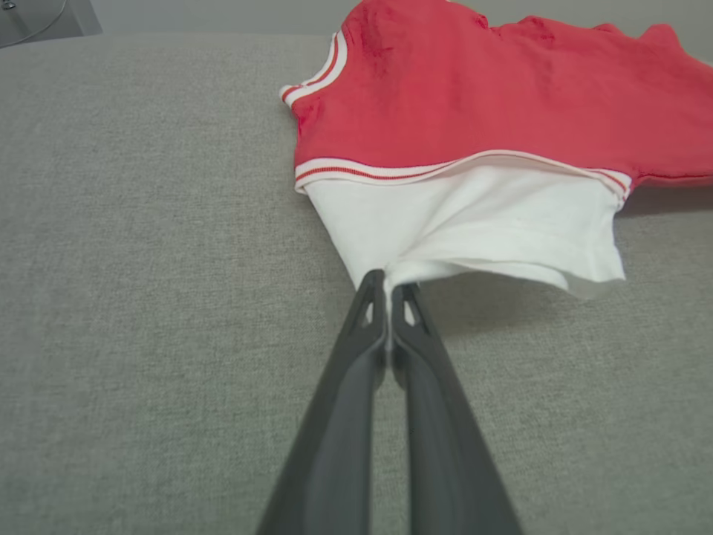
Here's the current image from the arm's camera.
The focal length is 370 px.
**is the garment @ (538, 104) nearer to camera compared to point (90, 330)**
No

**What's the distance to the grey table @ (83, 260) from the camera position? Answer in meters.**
I'd say 0.169 meters.

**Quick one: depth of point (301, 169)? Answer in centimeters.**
Estimated at 19.2 centimeters.

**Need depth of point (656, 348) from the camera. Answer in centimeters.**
About 16.1 centimeters from the camera.

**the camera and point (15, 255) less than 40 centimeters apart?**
Yes

